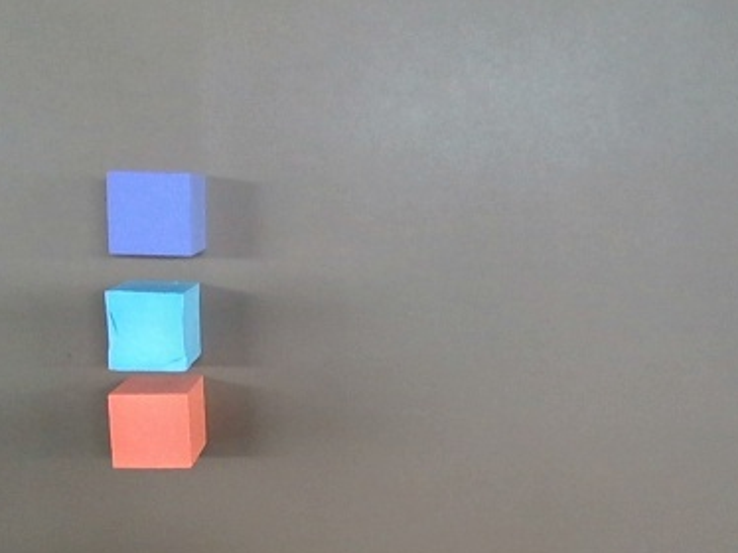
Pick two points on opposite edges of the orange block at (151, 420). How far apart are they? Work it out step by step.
Physical size ≈ 7.2 cm
Endpoints: (109, 420), (204, 420)
Size in the image = 204 − 109 = 95 px
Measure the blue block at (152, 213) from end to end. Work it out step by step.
Physical size ≈ 6.9 cm
Endpoints: (107, 213), (204, 213)
Size in the image = 204 − 107 = 97 px
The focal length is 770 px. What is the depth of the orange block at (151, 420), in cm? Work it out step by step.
Distance = focal length × physical size ÷ size in the image = 770 × 7.2 ÷ 95 = 58.4 cm
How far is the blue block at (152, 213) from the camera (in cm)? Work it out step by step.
Distance = focal length × physical size ÷ size in the image = 770 × 6.9 ÷ 97 = 54.8 cm
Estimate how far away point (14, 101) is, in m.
0.594
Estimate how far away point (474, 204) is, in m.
0.622
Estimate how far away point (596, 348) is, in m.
0.652
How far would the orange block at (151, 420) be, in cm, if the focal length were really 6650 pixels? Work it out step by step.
Distance = focal length × physical size ÷ size in the image = 6650 × 7.2 ÷ 95 = 504.0 cm
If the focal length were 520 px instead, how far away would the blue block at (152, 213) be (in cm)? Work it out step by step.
Distance = focal length × physical size ÷ size in the image = 520 × 6.9 ÷ 97 = 37.0 cm
